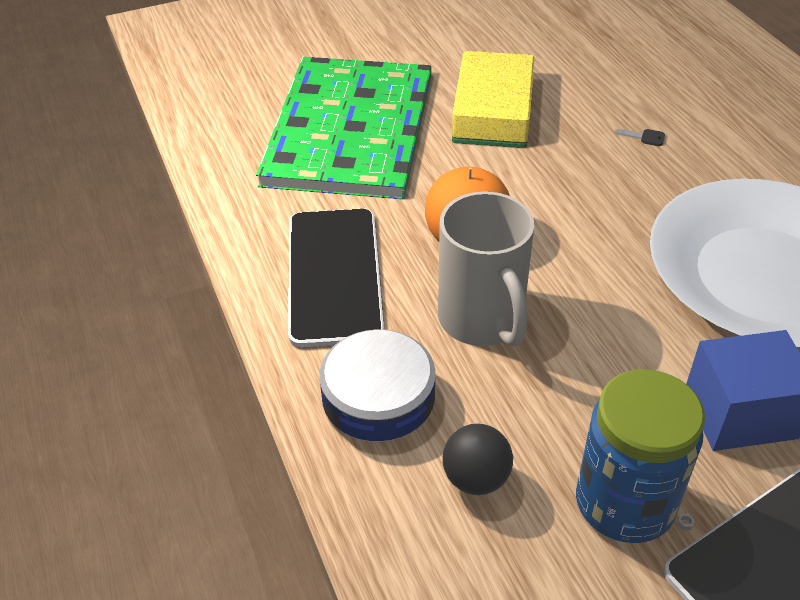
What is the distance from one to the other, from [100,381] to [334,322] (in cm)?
109.0

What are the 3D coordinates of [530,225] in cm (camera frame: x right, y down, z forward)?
(9.6, -5.5, 70.9)

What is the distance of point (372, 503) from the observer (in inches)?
26.08

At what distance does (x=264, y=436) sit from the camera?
1646 mm

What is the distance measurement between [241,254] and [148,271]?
1.153 m

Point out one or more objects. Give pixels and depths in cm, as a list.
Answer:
- ball (477, 459): 63.4 cm
- mug (484, 274): 70.3 cm

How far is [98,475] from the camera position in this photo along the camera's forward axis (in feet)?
5.235

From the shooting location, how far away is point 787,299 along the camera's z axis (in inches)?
30.91

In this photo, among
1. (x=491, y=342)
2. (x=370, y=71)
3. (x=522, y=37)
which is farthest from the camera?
(x=522, y=37)

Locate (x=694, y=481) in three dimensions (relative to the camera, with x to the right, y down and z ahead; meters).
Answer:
(0.206, 0.127, 0.671)

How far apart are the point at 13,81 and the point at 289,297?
1924 millimetres

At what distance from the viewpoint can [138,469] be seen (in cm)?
160.3

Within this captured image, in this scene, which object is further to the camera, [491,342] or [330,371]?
[491,342]

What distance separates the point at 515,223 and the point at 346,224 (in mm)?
175

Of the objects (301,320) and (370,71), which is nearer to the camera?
(301,320)

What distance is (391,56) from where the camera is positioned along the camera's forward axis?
3.456 feet

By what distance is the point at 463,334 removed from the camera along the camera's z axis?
756 mm

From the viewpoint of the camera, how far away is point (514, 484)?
67.1 cm
